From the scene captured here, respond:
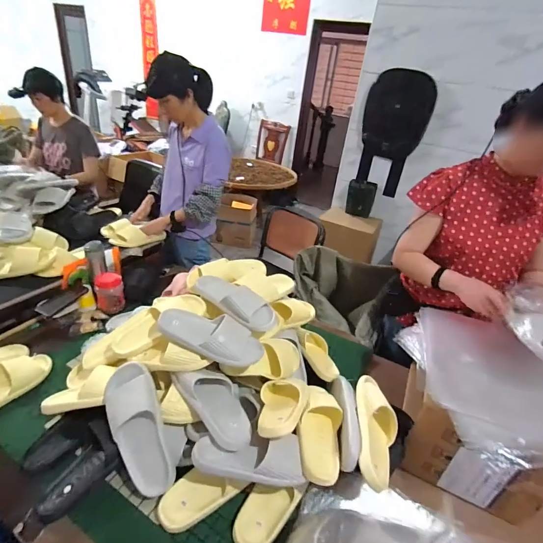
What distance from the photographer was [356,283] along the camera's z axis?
4.591 ft

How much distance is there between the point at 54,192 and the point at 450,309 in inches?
60.45

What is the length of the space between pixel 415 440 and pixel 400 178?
189.9 centimetres

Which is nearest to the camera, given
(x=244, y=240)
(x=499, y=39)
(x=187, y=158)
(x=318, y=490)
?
(x=318, y=490)

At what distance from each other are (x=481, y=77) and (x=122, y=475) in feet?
7.684

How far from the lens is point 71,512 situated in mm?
666

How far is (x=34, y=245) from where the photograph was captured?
122.6 cm

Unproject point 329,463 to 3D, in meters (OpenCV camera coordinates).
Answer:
(0.118, 0.390, 0.683)

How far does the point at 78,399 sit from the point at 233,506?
43.4 centimetres

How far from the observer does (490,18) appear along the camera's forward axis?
172.5cm

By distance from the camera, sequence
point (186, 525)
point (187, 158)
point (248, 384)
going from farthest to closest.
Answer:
1. point (187, 158)
2. point (248, 384)
3. point (186, 525)

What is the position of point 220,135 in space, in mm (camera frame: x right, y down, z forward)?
(-203, -544, 1345)

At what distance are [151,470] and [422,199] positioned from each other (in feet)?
3.283

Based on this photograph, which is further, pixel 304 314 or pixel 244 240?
pixel 244 240

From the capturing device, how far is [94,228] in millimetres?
1471

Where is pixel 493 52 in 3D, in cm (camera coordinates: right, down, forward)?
(115.7, -114.1, 175.3)

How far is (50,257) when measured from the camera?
1.179 meters

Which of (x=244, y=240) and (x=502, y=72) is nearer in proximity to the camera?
(x=502, y=72)

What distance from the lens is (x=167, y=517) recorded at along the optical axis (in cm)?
67.1

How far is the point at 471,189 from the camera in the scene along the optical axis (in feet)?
3.143

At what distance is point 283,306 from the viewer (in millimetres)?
977

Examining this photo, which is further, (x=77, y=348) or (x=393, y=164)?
(x=393, y=164)

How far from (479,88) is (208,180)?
1568 mm
